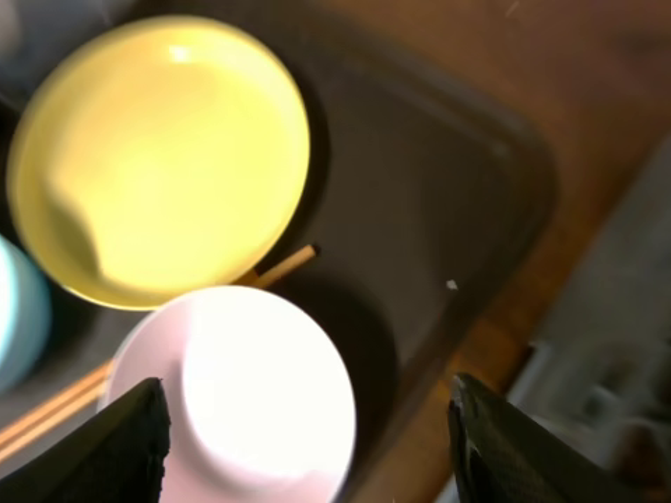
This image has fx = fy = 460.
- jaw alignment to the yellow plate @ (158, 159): 0.089 m to the left, then 0.005 m up
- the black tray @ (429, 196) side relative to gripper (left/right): right
